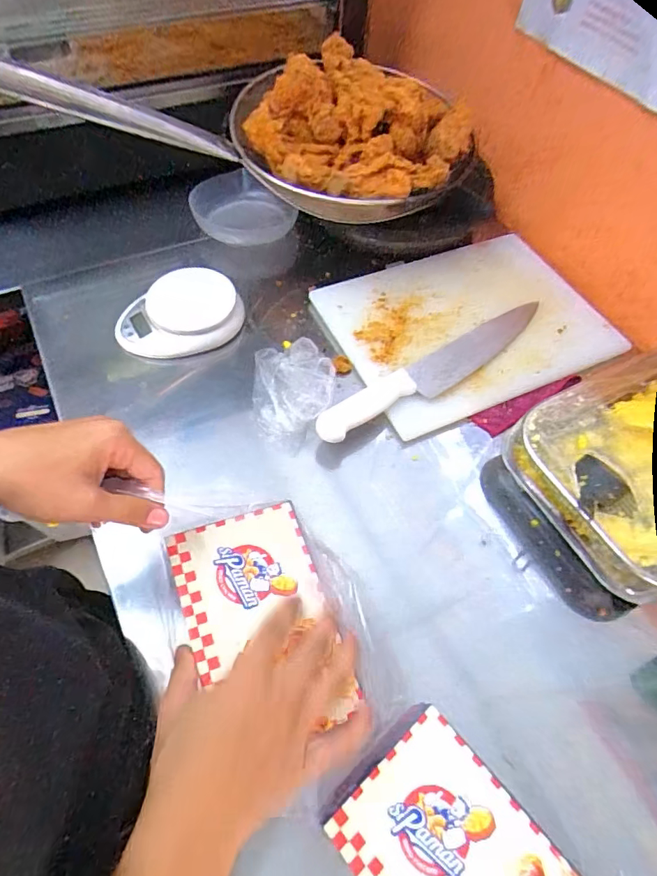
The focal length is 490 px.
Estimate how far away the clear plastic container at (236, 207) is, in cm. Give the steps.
Edge pixels: (200, 182), (277, 241)
Physical size parallel to the image plane ~ 14.6 cm
Size in pixels = sqrt((277 - 200)**2 + (241 - 182)**2) = 97 px
Depth = focal length * physical size / size in pixels = 490 * 14.6 / 97 = 73.8 cm
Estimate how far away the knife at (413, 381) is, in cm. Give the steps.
Edge pixels: (318, 434), (534, 316)
Physical size parallel to the image plane ~ 28.8 cm
Size in pixels = sqrt((534 - 318)**2 + (434 - 316)**2) = 246 px
Depth = focal length * physical size / size in pixels = 490 * 28.8 / 246 = 57.4 cm
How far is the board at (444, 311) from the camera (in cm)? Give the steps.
Edge pixels: (309, 294), (629, 349)
Physical size parallel to the image plane ~ 42.4 cm
Size in pixels = sqrt((629 - 309)**2 + (349 - 294)**2) = 325 px
Depth = focal length * physical size / size in pixels = 490 * 42.4 / 325 = 63.9 cm
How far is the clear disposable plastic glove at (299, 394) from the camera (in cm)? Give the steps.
Edge pixels: (296, 340), (296, 452)
Physical size parallel to the image plane ~ 12.9 cm
Size in pixels = 452 - 340 = 112 px
Depth = focal length * physical size / size in pixels = 490 * 12.9 / 112 = 56.4 cm
